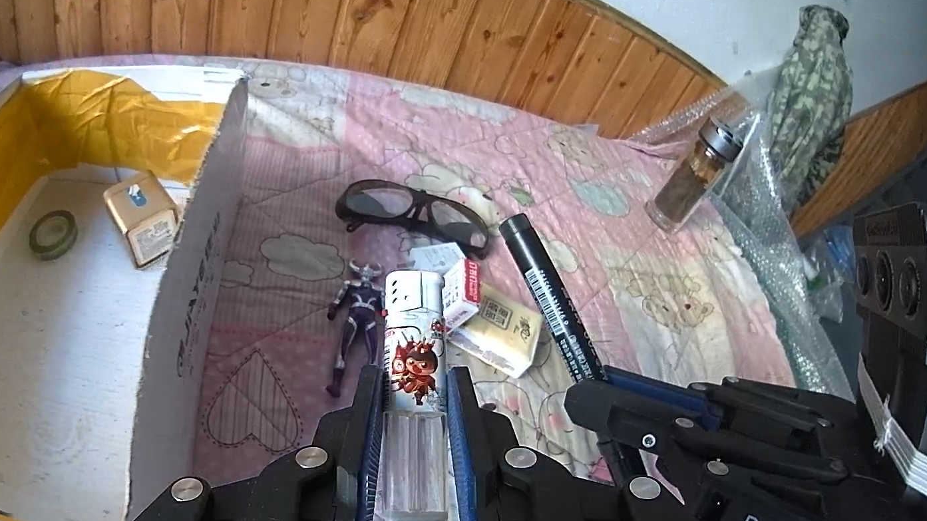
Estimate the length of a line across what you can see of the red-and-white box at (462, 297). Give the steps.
Physical span ≈ 4.1 cm
Edge pixels: (462, 259), (462, 323)
Apparent span = 323 - 259 = 64 px
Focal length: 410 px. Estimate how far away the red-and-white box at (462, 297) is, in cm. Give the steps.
Distance = focal length * physical span / apparent span = 410 * 4.1 / 64 = 26.3 cm
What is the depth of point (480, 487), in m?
0.07
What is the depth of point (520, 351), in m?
0.29
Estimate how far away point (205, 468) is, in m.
0.20
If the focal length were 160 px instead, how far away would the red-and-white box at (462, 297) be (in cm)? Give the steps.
Distance = focal length * physical span / apparent span = 160 * 4.1 / 64 = 10.2 cm
